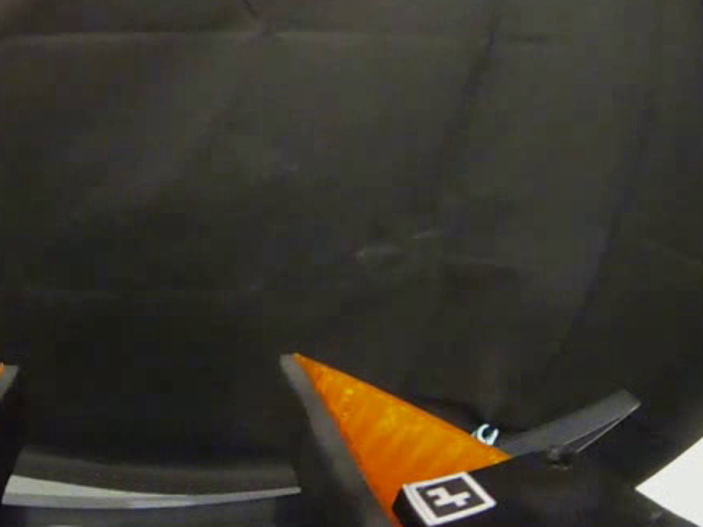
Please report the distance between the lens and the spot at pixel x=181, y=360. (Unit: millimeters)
Looks like 828 mm.
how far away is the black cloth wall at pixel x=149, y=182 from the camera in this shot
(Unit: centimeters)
Roughly 61.2 cm.
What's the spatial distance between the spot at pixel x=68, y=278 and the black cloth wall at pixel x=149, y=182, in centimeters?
Approximately 21.7 cm.
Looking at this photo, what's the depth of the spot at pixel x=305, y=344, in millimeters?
873 mm.
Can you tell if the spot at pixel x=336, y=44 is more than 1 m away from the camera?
no
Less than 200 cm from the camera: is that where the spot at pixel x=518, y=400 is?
yes
